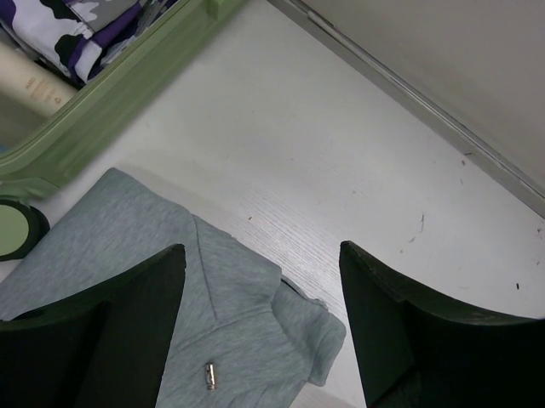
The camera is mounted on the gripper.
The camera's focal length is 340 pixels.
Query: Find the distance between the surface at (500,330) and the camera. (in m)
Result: Its depth is about 0.043 m.
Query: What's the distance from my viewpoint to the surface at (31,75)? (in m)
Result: I'd say 0.304 m.
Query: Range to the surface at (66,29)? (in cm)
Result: I'd say 29.4 cm.
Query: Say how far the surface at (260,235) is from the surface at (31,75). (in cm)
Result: Somewhere around 26.9 cm.
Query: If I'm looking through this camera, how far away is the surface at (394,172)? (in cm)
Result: The surface at (394,172) sits about 43.3 cm away.
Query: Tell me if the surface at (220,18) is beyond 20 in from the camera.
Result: No.
